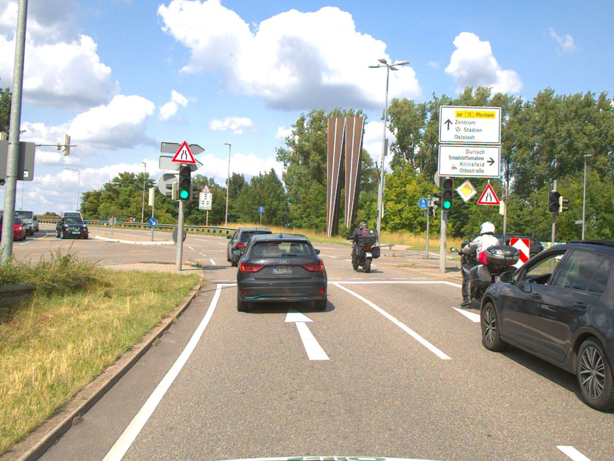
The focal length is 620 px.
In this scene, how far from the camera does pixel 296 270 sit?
11257mm

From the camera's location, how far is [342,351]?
25.8 feet

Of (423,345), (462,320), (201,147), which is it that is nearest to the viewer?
(423,345)

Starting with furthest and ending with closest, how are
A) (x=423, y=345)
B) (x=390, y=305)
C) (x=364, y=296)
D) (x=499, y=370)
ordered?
1. (x=364, y=296)
2. (x=390, y=305)
3. (x=423, y=345)
4. (x=499, y=370)

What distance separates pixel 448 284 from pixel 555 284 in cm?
1011

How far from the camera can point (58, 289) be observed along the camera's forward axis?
10992mm

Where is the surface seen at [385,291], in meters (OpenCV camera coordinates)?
(1.95, 1.43, 15.32)

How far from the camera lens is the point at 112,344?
288 inches

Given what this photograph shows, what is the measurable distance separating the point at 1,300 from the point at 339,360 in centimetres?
495

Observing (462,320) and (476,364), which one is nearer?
(476,364)

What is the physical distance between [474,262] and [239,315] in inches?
197

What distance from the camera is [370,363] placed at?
7.07 metres

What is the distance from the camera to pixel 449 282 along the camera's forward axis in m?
18.0

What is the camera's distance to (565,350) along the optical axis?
6256 millimetres

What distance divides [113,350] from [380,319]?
16.3 feet

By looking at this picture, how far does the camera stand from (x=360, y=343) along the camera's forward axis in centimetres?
853

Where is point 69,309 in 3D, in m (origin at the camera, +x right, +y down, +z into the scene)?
(-3.61, 1.14, 9.39)

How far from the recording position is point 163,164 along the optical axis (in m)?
21.2

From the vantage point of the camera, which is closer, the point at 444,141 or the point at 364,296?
the point at 364,296

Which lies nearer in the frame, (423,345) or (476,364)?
(476,364)

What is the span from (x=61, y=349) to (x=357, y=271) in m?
15.8

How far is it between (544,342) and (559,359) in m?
0.33

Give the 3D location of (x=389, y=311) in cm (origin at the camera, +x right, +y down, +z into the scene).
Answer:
(155, 144, 1163)
